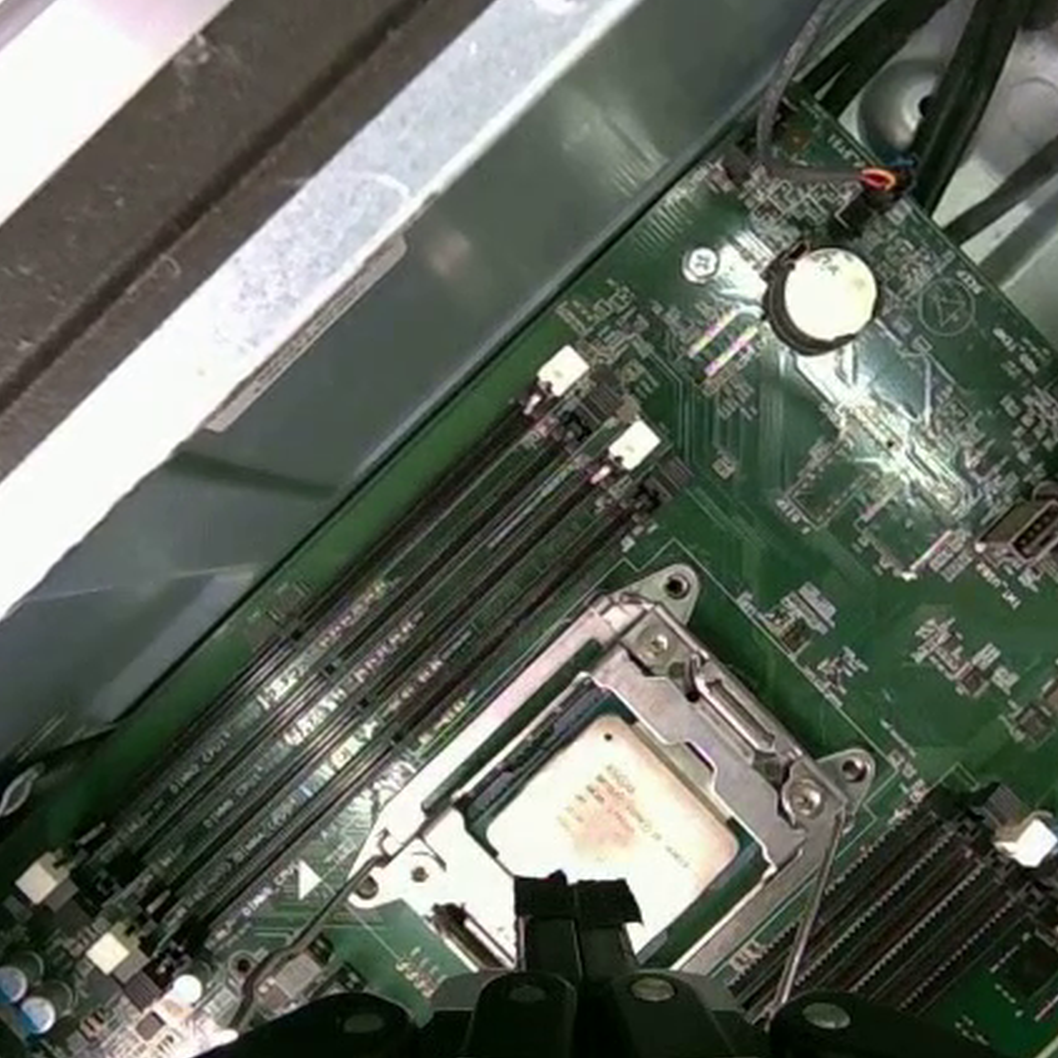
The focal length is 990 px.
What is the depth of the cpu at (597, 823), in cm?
20.9
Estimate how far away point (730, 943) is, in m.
0.21
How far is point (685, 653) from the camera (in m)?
0.21
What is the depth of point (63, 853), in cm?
20.5
